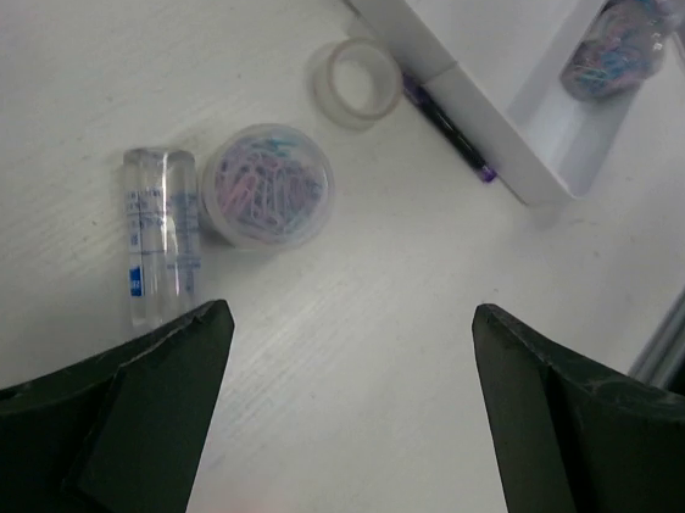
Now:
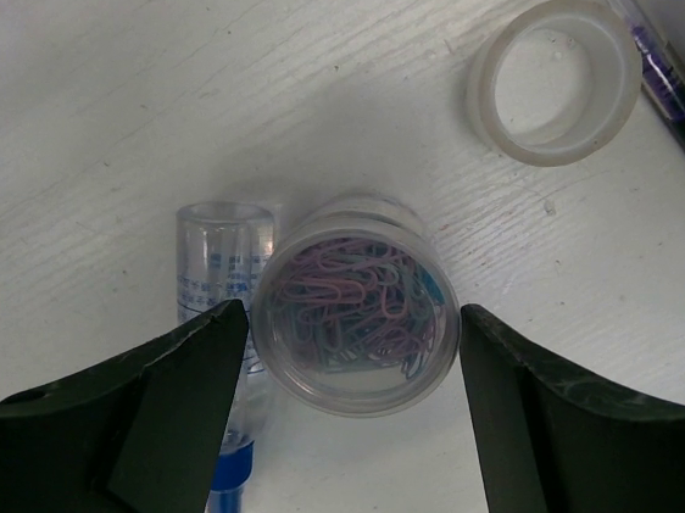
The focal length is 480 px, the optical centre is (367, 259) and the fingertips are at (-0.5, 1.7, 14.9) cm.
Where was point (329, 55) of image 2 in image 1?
[234, 69]
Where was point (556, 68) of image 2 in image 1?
[359, 79]
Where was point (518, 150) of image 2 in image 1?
[353, 111]
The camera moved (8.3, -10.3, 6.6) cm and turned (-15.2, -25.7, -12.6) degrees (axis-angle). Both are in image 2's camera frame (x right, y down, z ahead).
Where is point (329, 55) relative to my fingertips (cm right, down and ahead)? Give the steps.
Match in image 1: (234, 69)
Lens distortion: small
Corrected for the turn = (234, 69) rotated by (15.2, 25.7, 12.6) degrees = (518, -104)
Disparity in x = 518 - 329 = 189 px
Pixels from centre = 518 - 367 = 151 px
Depth = (focal length · move right - pixels from centre · move ahead) / disparity = (480 · 8.3 - 151 · 6.6) / 189 = (3984 - 996.6) / 189 = 2987.4 / 189 = 15.8 cm
Right of the camera = (x - centre x) · depth / focal length = (329 - 367) · 15.8 / 480 = -1.3 cm
Down from the camera = (y - centre y) · depth / focal length = (55 - 259) · 15.8 / 480 = -6.7 cm
From the fingertips = (right, down, depth) - fingertips = (-1.3, -6.7, 15.8) - (-0.5, 1.7, 14.9) = (-0.8, -8.4, 0.9) cm
Between the fingers? no
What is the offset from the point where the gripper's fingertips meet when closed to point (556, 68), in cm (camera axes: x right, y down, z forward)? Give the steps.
Match in image 1: (359, 79)
Lens distortion: small
Corrected for the turn = (359, 79) rotated by (15.2, 25.7, 12.6) degrees = (679, -94)
Disparity in y = -94 - 68 = -162 px
Pixels from centre = -94 - 259 = -353 px
Depth = (focal length · move down - pixels from centre · move ahead) / disparity = (480 · (-10.3) - (-353) · 6.6) / (-162) = (-4944 - (-2329.8)) / (-162) = -2614.2 / (-162) = 16.1 cm
Right of the camera = (x - centre x) · depth / focal length = (556 - 367) · 16.1 / 480 = 6.3 cm
Down from the camera = (y - centre y) · depth / focal length = (68 - 259) · 16.1 / 480 = -6.4 cm
From the fingertips = (right, down, depth) - fingertips = (6.3, -6.4, 16.1) - (-0.5, 1.7, 14.9) = (6.8, -8.1, 1.2) cm
Between the fingers? no
